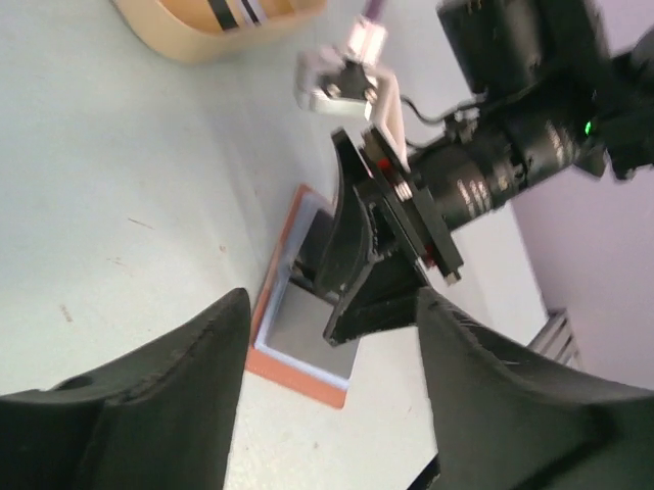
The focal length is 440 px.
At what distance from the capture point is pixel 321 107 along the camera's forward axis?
0.22 metres

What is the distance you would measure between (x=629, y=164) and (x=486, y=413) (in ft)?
0.67

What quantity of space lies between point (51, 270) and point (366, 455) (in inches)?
10.62

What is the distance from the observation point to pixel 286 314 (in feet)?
1.05

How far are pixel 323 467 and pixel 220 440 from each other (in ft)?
0.82

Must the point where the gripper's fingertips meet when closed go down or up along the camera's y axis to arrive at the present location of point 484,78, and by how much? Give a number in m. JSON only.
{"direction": "up", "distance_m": 0.109}

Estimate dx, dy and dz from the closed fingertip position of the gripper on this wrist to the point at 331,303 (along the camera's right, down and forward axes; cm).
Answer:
(0.2, 2.9, 20.3)

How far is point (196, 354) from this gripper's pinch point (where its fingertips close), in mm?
65

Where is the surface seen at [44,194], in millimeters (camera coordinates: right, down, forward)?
(-154, -28, 242)

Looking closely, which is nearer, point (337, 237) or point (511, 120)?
point (511, 120)

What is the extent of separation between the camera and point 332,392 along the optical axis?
347 millimetres

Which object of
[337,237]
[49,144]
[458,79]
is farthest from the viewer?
[458,79]

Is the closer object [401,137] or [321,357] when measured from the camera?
[401,137]

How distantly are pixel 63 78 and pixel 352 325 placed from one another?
23.0 centimetres

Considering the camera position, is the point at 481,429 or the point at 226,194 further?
the point at 226,194

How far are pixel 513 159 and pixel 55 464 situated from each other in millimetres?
251

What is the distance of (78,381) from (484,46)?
0.23m

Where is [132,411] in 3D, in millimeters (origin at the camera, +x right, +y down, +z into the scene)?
(-27, 24, 62)

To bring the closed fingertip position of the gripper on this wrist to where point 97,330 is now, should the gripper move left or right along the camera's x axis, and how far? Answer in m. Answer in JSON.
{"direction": "left", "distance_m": 0.129}

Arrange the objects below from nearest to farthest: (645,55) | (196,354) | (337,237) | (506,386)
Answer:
(506,386) < (196,354) < (645,55) < (337,237)

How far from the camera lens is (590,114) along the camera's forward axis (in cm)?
23.2

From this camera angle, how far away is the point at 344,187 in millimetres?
297

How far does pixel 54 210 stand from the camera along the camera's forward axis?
24.4 centimetres

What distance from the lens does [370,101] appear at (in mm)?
218

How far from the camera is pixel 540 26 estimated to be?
0.21m

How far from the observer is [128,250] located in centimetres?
26.6

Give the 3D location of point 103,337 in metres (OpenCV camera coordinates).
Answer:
(-0.124, 0.051, 0.246)
